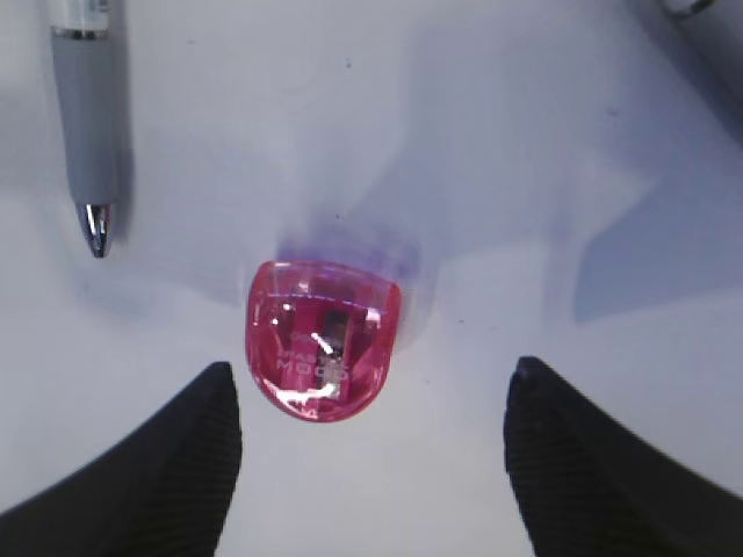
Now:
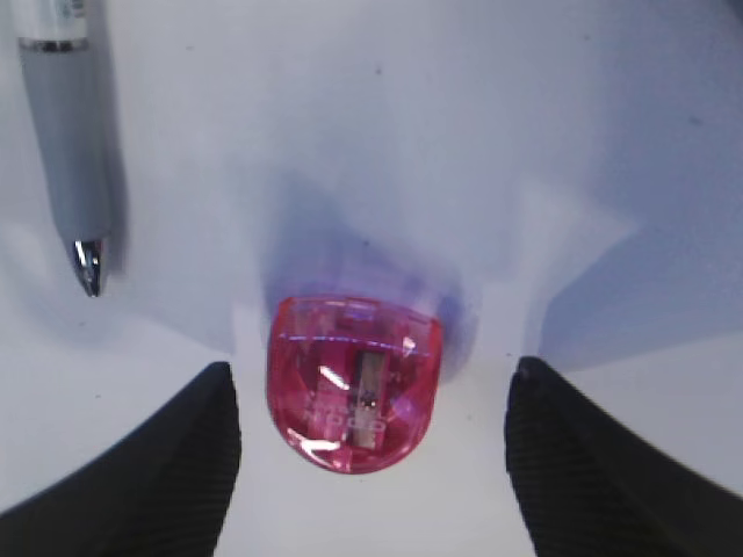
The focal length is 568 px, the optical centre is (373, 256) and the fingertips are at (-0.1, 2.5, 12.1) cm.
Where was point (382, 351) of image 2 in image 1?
[348, 309]
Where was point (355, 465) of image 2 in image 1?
[322, 414]
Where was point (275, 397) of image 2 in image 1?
[253, 348]
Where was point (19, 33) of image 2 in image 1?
[52, 22]
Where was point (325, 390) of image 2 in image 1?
[296, 340]
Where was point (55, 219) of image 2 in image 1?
[69, 185]
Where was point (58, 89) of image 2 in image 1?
[81, 72]
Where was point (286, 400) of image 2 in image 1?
[262, 351]
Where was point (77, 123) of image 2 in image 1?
[95, 101]
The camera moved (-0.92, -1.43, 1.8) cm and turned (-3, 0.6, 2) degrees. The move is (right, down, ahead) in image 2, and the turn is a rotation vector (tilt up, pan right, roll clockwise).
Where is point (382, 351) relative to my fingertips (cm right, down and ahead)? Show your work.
Same point in image 1: (348, 309)
Lens distortion: small
Without the rotation = (348, 309) rotated by (3, -0.6, -2) degrees = (343, 280)
Parallax in y = 280 − 351 = -71 px
Pixels from centre = 280 − 256 = 24 px
Depth = (focal length × move down − pixels from centre × move ahead) / parallax = (568 × (-1.43) − 24 × 1.8) / (-71) = (-812.24 − 43.2) / (-71) = -855.44 / (-71) = 12.0 cm
Right of the camera = (x − centre x) × depth / focal length = (382 − 373) × 12.0 / 568 = 0.2 cm
Down from the camera = (y − centre y) × depth / focal length = (351 − 256) × 12.0 / 568 = 2.0 cm
Offset = (right, down, depth) − fingertips = (0.2, 2.0, 12.0) − (-0.1, 2.5, 12.1) = (0.3, -0.5, -0.1) cm
Between the fingers? yes
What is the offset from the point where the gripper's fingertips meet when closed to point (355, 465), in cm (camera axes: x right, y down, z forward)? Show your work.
Same point in image 1: (322, 414)
Lens distortion: small
Without the rotation = (322, 414) rotated by (3, -0.6, -2) degrees = (322, 384)
Parallax in y = 384 − 465 = -81 px
Pixels from centre = 384 − 256 = 128 px
Depth = (focal length × move down − pixels from centre × move ahead) / parallax = (568 × (-1.43) − 128 × 1.8) / (-81) = (-812.24 − 230.4) / (-81) = -1042.64 / (-81) = 12.9 cm
Right of the camera = (x − centre x) × depth / focal length = (355 − 373) × 12.9 / 568 = -0.4 cm
Down from the camera = (y − centre y) × depth / focal length = (465 − 256) × 12.9 / 568 = 4.7 cm
Offset = (right, down, depth) − fingertips = (-0.4, 4.7, 12.9) − (-0.1, 2.5, 12.1) = (-0.3, 2.2, 0.8) cm
Between the fingers? no
